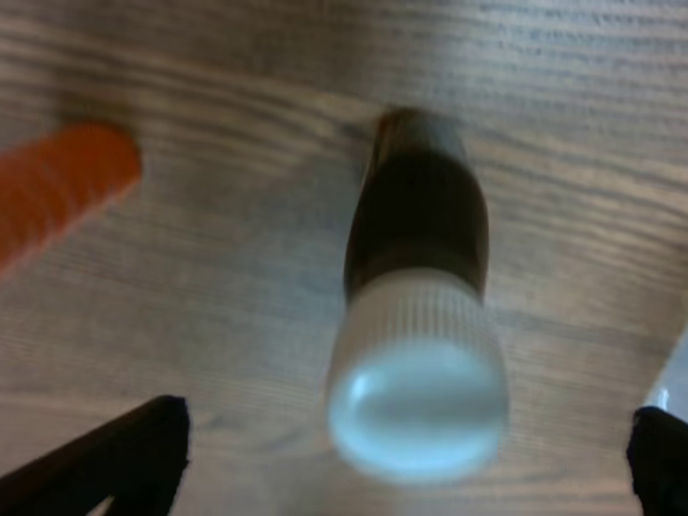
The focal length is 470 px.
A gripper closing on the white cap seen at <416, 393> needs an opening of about 27 millimetres.
